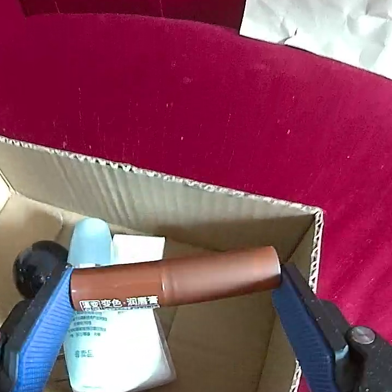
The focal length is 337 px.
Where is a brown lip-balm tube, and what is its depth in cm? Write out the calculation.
Position in the image: (176, 282)
Endpoints: (172, 258), (178, 305)
Span in pixels = sqrt((178 - 172)^2 + (305 - 258)^2) = 47 px
True span ≈ 1.6 cm
Depth = focal length * true span / span in pixels = 337 * 1.6 / 47 = 11.5 cm
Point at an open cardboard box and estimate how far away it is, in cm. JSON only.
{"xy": [129, 183], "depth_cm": 17.2}
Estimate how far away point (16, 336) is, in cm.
7.1
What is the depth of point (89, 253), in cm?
16.6
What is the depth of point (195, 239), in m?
0.20
